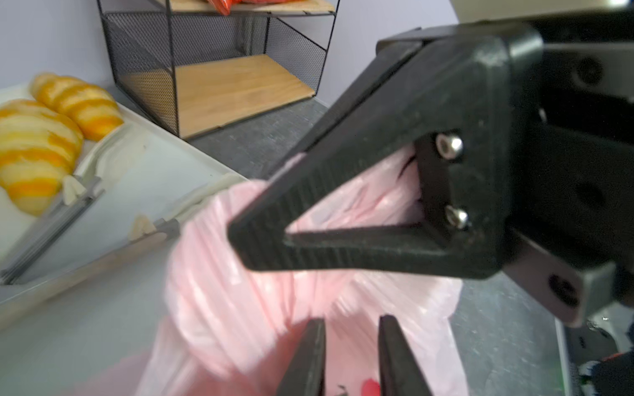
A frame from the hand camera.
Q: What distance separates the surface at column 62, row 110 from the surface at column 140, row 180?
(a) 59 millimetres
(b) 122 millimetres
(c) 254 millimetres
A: (b) 122 millimetres
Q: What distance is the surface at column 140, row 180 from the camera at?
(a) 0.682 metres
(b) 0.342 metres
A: (b) 0.342 metres
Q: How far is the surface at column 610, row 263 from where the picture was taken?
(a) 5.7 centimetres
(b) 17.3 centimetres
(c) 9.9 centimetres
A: (a) 5.7 centimetres
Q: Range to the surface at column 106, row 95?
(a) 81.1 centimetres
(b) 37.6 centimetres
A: (b) 37.6 centimetres
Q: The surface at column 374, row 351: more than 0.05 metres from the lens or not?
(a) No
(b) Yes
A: (b) Yes
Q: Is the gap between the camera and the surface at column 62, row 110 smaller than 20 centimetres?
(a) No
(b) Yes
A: (a) No
